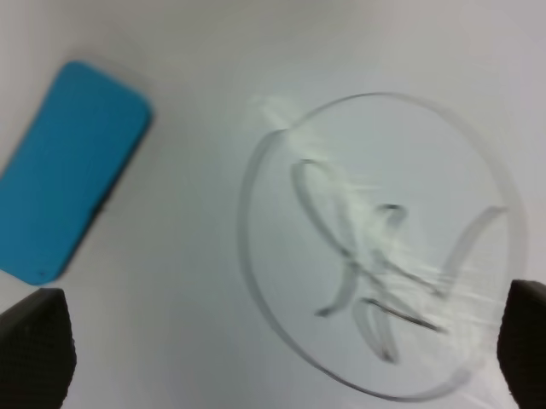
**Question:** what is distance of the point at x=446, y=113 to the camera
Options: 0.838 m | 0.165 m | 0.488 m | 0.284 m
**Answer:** 0.284 m

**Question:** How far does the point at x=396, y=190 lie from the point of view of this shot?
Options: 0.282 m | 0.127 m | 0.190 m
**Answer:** 0.282 m

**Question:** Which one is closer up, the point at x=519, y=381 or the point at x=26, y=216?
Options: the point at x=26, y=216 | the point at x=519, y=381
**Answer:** the point at x=519, y=381

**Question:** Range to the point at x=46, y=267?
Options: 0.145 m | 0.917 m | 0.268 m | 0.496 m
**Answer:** 0.268 m

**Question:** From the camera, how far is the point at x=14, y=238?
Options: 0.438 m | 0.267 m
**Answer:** 0.267 m

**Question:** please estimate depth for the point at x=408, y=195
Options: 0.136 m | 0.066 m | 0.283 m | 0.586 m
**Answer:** 0.283 m

